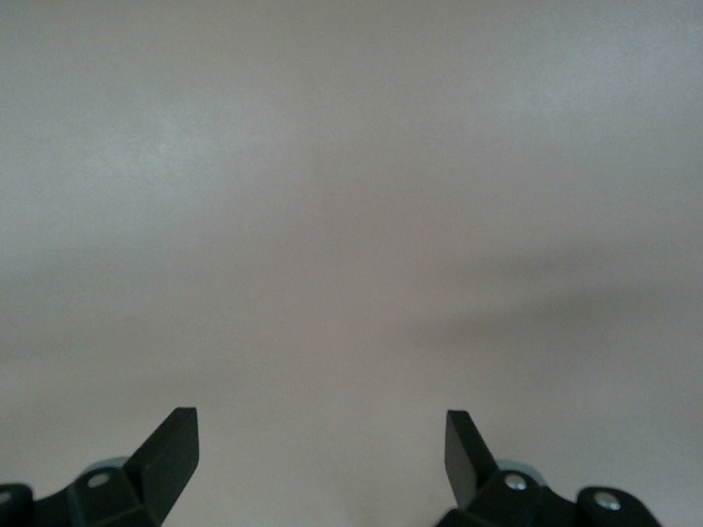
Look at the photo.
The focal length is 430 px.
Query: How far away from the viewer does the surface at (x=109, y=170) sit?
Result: approximately 51.7 cm
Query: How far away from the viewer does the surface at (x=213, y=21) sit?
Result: approximately 48.6 cm
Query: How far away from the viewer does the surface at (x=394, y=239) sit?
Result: approximately 53.5 cm
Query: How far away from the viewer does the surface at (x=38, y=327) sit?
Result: approximately 55.3 cm
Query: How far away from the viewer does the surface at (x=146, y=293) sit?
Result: approximately 54.6 cm
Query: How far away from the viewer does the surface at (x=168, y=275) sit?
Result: approximately 54.1 cm
